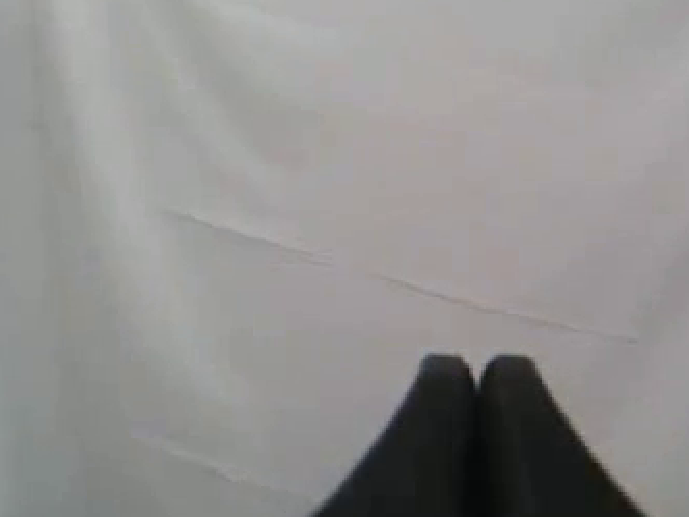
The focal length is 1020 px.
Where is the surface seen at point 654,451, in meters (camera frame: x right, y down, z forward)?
(0.260, 0.162, 0.855)

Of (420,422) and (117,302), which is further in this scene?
(117,302)

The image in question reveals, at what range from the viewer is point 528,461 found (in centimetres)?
9.1

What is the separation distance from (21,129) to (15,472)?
0.297 meters

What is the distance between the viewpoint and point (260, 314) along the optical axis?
860 millimetres

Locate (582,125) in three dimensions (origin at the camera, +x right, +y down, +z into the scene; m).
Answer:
(0.200, -0.111, 0.842)

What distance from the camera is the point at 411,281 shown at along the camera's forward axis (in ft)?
2.752

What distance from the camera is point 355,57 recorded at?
0.846 meters

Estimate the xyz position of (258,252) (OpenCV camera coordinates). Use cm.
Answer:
(-7.0, -0.6, 85.6)

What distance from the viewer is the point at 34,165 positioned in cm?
89.4

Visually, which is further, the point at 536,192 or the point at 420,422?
the point at 536,192

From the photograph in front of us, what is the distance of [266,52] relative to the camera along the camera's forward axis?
85.0cm

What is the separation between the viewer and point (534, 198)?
83.9 cm

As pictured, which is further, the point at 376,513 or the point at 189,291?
the point at 189,291

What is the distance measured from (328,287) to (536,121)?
221 millimetres

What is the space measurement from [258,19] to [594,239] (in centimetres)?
33.5

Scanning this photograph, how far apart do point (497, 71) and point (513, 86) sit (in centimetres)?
1.9

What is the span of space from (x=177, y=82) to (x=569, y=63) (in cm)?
33.0

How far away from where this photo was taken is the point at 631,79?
845 mm

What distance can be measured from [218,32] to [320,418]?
0.329m

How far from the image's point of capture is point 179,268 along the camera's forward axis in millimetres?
869
